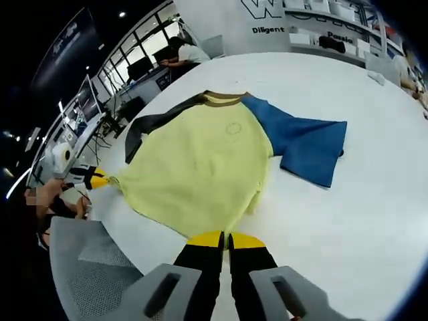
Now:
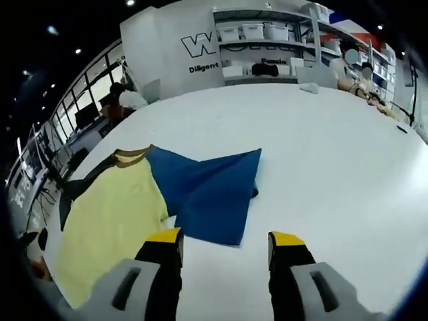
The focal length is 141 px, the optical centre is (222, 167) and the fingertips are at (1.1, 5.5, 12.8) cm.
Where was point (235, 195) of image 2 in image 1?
[330, 151]
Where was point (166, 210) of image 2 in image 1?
[272, 149]
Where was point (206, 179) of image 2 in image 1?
[307, 132]
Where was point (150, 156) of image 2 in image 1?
[247, 102]
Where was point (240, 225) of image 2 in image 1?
[331, 173]
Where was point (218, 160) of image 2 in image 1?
[311, 120]
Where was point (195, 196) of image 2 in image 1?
[299, 144]
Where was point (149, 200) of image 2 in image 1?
[252, 138]
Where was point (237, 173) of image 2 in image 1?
[331, 135]
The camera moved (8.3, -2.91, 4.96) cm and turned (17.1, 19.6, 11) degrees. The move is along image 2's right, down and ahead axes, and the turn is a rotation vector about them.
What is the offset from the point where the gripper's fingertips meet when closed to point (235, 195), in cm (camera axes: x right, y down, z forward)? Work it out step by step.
In image 1: (330, 151)
Lens distortion: too large to triangulate
Depth by eye ≈ 17.8 cm
Right of the camera = (x - centre x) * depth / focal length = (235 - 222) * 17.8 / 141 = 1.6 cm
Down from the camera = (y - centre y) * depth / focal length = (195 - 167) * 17.8 / 141 = 3.5 cm
From the fingertips = (right, down, depth) - fingertips = (1.6, 3.5, 17.8) - (1.1, 5.5, 12.8) = (0.5, -2.0, 5.0) cm
Would the fingertips close on that exact spot? no
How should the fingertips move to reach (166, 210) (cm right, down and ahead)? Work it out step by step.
In image 1: (272, 149)
Lens distortion: too large to triangulate
Depth by eye ≈ 18.3 cm
Right of the camera ≈ -8.0 cm
Down from the camera ≈ 6.1 cm
From the fingertips = (right, down, depth) - fingertips = (-8.0, 6.1, 18.3) - (1.1, 5.5, 12.8) = (-9.1, 0.6, 5.5) cm
Would the fingertips close on that exact spot? no
